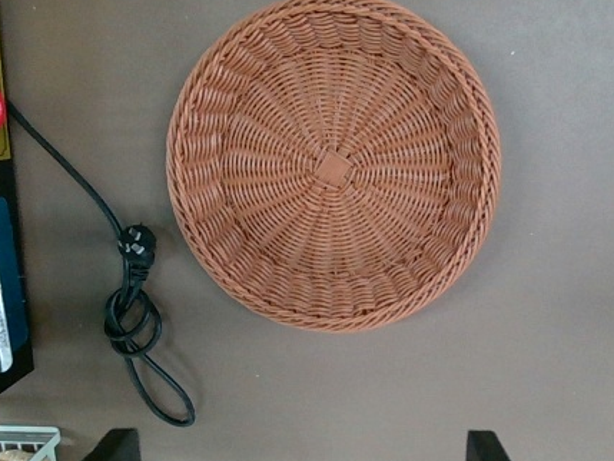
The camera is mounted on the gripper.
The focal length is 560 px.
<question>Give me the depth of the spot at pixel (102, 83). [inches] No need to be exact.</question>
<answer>22 in</answer>
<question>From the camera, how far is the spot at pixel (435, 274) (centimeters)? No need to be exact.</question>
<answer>49 cm</answer>
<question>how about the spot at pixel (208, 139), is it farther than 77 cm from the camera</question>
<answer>no</answer>
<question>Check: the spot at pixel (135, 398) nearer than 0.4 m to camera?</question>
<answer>no</answer>
